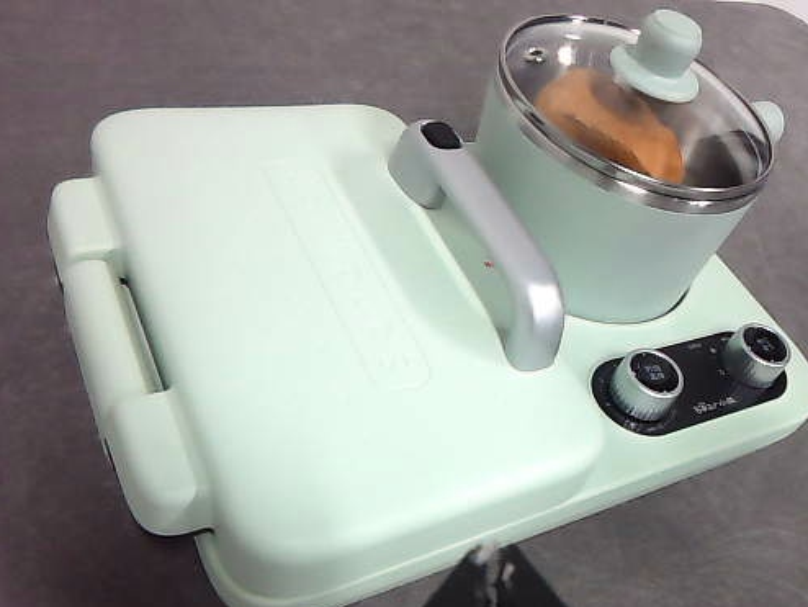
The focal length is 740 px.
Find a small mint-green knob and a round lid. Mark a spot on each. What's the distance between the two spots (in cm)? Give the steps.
Small mint-green knob: pixel (653, 64), depth: about 37.1 cm
Round lid: pixel (620, 98), depth: about 38.6 cm
Difference across the image: about 1.7 cm
Depth difference = 38.6 - 37.1 = 1.5 cm
Total distance = sqrt(difference across the image^2 + depth difference^2) = sqrt(1.7^2 + 1.5^2) = 2.3 cm
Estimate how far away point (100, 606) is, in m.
0.304
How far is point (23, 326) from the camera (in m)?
0.372
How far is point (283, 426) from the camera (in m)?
0.278
